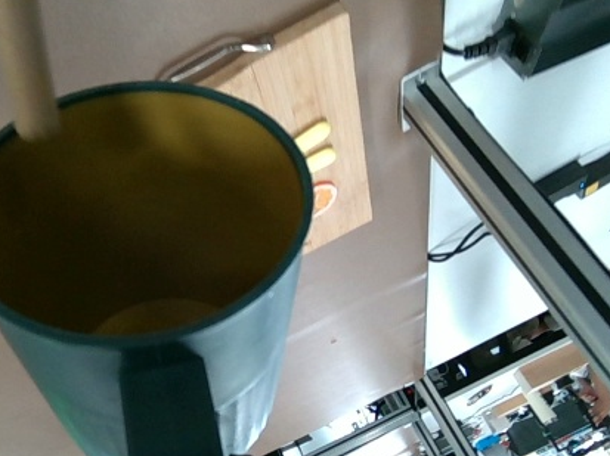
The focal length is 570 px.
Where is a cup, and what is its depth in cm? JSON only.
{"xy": [138, 273], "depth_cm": 20.2}
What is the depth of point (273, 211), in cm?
16.4
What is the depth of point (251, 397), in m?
0.141
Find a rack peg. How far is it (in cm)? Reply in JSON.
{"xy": [16, 37], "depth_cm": 11.8}
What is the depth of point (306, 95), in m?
0.492
